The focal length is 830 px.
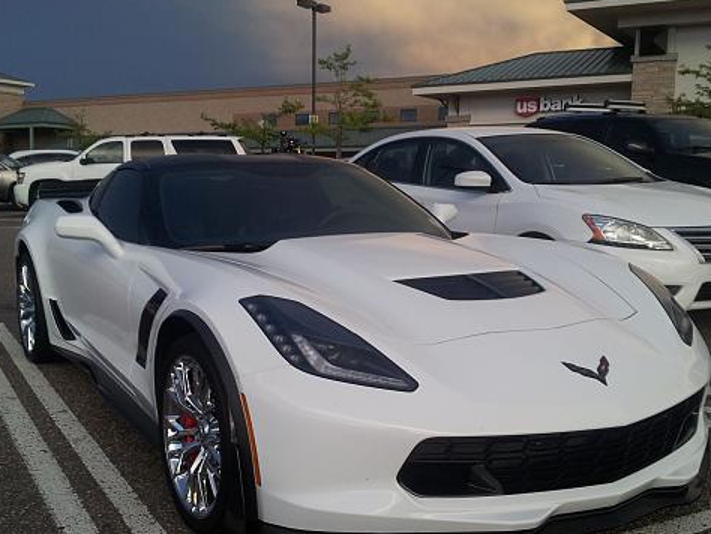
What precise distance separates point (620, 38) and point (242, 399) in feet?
99.0

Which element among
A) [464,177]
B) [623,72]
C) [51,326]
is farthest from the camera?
[623,72]

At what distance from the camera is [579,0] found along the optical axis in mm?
25944

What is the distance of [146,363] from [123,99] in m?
64.7

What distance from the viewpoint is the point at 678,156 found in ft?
32.9

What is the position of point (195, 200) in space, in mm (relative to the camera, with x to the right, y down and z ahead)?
(-737, -307, 3835)

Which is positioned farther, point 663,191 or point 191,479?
point 663,191

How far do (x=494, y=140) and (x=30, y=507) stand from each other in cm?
497

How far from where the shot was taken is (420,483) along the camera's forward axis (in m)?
2.36

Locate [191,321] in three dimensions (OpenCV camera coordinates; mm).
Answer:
(-560, 187, 2822)

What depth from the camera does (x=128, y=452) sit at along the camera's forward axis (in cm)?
374

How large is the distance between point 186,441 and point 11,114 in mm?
63435

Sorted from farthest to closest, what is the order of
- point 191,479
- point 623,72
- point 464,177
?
point 623,72 > point 464,177 > point 191,479

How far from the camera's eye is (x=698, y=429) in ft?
9.50

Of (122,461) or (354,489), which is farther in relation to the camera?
(122,461)

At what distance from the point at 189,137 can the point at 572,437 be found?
13.2 metres

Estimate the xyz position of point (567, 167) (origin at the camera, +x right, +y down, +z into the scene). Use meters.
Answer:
(1.73, -0.81, 6.84)

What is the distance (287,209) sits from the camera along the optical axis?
3.86 metres

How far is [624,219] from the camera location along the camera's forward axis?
19.0 feet

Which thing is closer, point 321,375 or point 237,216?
point 321,375

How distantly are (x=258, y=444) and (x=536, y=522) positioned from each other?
831mm

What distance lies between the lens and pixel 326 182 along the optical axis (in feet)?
13.7

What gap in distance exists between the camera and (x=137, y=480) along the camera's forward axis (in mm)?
3408
